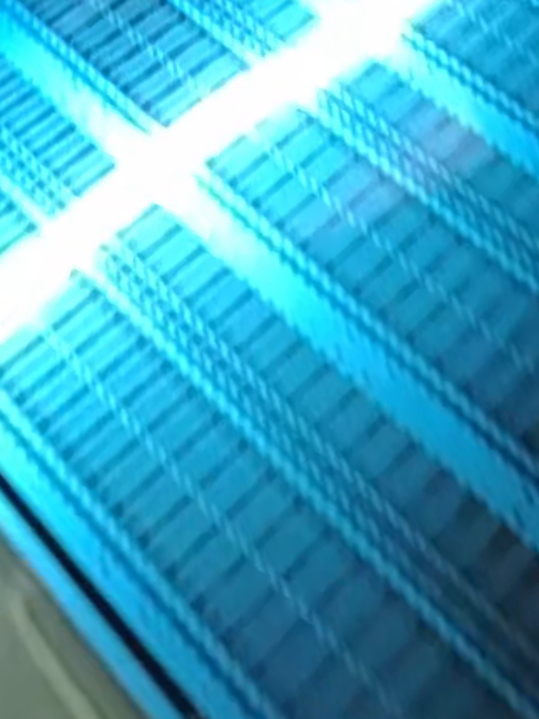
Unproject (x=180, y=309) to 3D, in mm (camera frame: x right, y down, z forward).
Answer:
(-27, -16, 313)

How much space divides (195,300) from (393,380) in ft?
0.216

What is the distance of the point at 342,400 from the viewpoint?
0.295m

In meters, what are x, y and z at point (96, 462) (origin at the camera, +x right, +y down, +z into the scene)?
(-0.047, 0.027, 0.297)

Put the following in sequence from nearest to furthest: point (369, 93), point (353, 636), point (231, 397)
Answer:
point (353, 636) < point (231, 397) < point (369, 93)

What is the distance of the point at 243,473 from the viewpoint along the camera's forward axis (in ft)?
0.952

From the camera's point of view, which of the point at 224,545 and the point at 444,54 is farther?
the point at 444,54

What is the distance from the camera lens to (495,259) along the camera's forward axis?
12.06 inches

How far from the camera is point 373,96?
33.6 cm

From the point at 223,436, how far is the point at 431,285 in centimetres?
7.6

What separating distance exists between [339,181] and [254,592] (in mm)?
128

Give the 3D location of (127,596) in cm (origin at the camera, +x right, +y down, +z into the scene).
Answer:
(-3.5, 6.0, 28.1)

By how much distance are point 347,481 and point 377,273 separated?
6.5 centimetres

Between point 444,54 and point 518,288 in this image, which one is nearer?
point 518,288

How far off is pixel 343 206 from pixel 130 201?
0.070m

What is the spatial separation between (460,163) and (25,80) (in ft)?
0.517

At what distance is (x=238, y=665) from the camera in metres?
0.271

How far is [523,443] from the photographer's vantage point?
0.281 m

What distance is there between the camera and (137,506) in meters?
0.290

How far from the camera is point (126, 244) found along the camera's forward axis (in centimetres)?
32.4

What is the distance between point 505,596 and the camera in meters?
0.268

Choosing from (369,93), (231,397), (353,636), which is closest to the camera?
(353,636)

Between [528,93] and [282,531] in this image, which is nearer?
[282,531]
